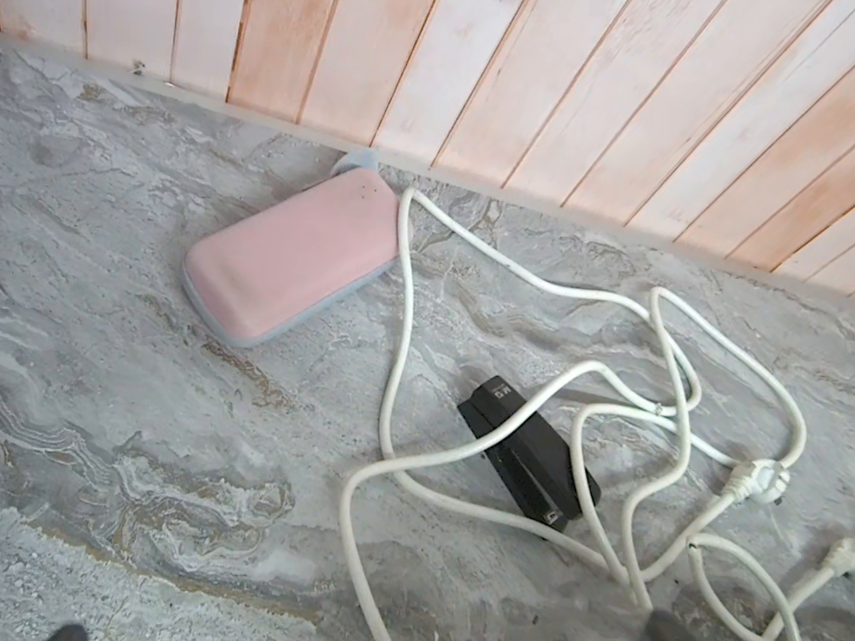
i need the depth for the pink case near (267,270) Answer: 39.8cm
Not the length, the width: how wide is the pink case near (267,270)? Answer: 7.1cm
